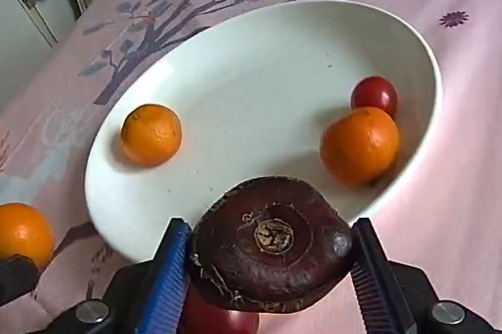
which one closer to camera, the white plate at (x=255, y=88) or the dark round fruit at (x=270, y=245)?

The dark round fruit

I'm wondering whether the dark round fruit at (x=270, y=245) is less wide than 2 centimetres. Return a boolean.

False

